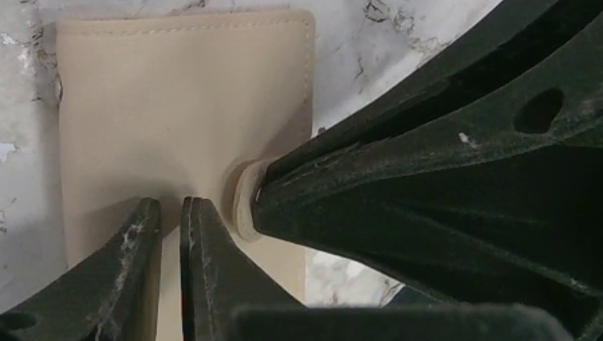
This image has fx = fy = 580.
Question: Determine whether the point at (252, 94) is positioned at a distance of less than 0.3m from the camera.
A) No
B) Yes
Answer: B)

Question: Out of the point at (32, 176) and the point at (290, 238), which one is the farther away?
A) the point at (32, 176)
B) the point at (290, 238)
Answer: B)

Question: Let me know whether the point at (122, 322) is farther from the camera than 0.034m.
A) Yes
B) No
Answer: A)

